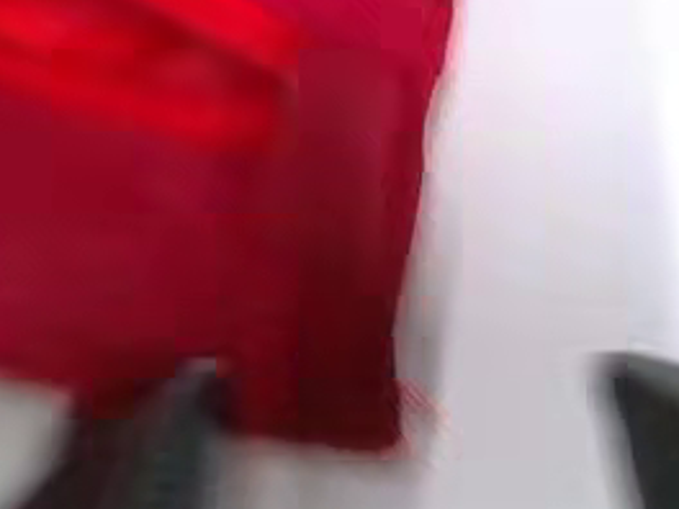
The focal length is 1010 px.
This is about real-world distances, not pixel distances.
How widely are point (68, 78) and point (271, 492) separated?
48 millimetres

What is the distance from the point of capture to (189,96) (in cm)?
11.1

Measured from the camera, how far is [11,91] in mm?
104

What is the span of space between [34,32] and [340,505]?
5.8 centimetres

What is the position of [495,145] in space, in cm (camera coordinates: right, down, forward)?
(1.9, -1.3, 12.5)

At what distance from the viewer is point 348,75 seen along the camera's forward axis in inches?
4.76

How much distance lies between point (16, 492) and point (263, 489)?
26 mm

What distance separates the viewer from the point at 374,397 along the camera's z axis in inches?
4.32

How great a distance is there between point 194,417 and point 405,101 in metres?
0.057

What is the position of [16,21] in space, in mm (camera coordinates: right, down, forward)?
(-33, -24, 104)

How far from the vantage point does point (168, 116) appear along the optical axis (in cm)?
11.0

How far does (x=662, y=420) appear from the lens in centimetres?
8.7

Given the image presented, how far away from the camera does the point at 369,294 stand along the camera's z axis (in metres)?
0.114

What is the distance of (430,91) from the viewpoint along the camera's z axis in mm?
127

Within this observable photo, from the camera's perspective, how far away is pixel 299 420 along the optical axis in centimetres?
10.6

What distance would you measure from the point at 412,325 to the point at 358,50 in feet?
0.111

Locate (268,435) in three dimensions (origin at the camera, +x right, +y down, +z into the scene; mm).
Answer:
(-8, 19, 105)

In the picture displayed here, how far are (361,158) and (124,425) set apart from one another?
0.168 ft
